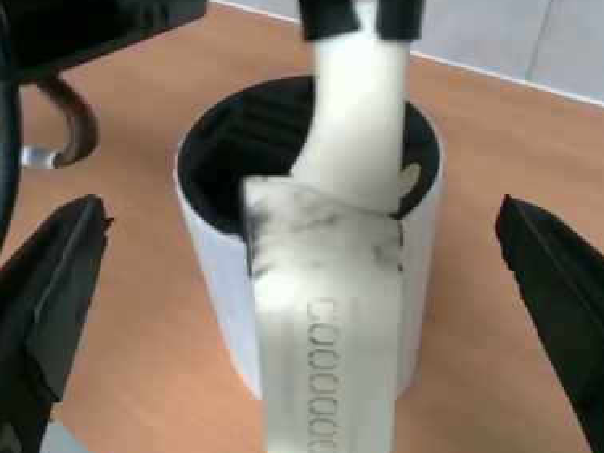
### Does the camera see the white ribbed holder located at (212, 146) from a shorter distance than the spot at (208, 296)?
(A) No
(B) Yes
B

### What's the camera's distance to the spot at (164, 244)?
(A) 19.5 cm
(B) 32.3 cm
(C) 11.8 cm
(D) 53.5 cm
D

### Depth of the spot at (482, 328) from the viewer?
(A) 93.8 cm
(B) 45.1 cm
B

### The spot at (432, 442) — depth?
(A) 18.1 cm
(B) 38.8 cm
B

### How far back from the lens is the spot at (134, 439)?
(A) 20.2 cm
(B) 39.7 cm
B

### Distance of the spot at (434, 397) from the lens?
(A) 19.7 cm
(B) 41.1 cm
B

